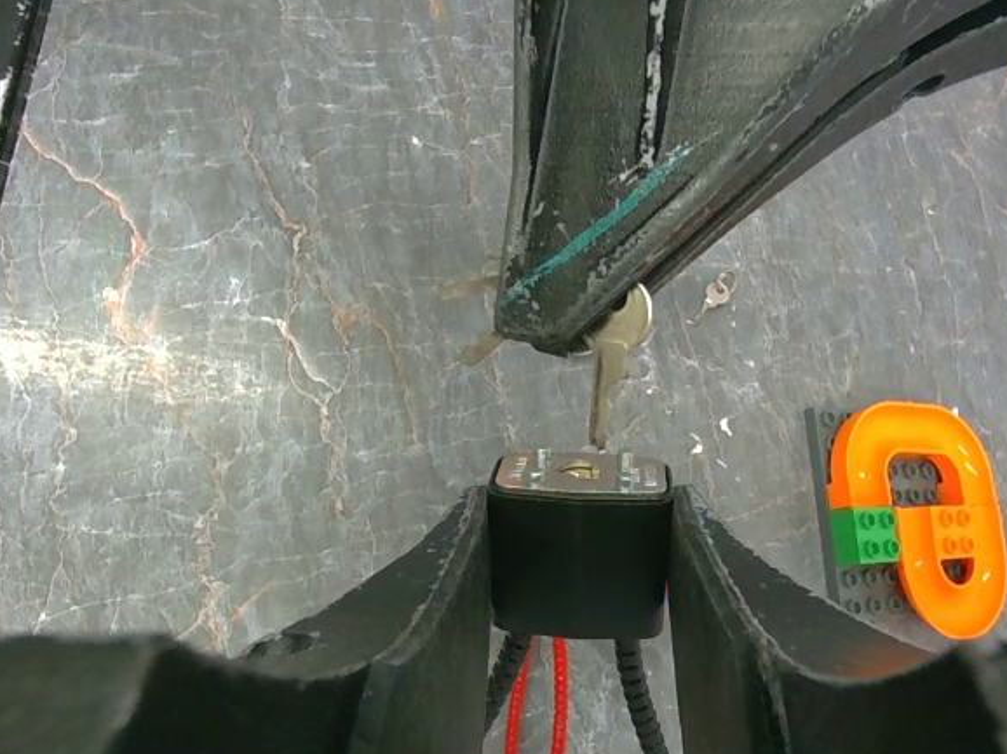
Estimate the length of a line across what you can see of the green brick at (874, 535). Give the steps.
Physical span: about 3.6 cm
Endpoints: (836, 538), (896, 534)
Apparent span = sqrt((896 - 836)^2 + (538 - 534)^2) = 60 px
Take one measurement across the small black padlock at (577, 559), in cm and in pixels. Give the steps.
Physical span: about 3.5 cm
Endpoints: (574, 638), (582, 454)
Apparent span = sqrt((582 - 574)^2 + (638 - 454)^2) = 184 px
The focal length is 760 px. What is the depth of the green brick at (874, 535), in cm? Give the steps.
Depth = focal length * physical span / apparent span = 760 * 3.6 / 60 = 45.6 cm
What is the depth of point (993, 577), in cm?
46.3
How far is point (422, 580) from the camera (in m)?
0.095
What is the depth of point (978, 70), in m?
0.127
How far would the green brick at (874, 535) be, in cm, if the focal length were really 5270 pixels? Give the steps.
Depth = focal length * physical span / apparent span = 5270 * 3.6 / 60 = 316.2 cm
